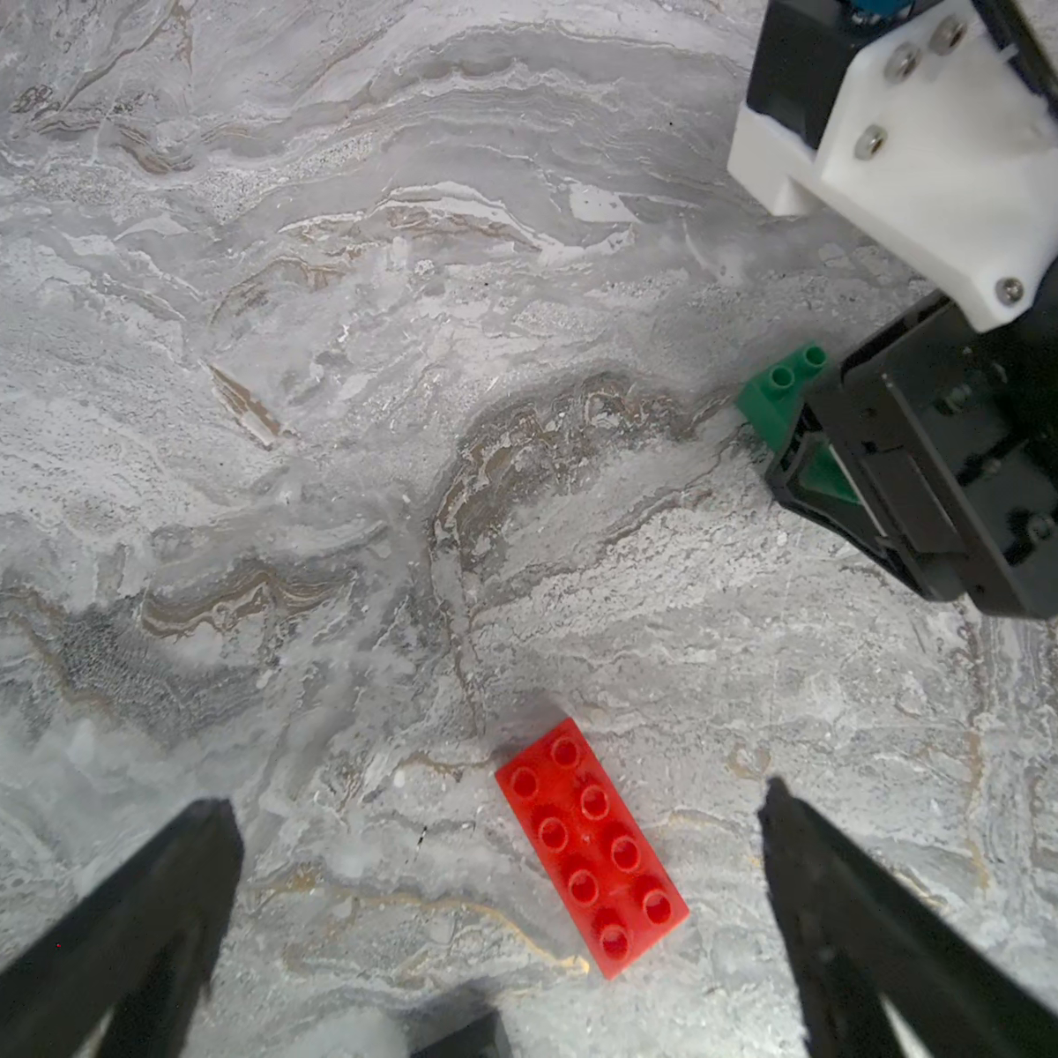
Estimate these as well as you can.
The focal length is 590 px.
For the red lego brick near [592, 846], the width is 1.2 in.
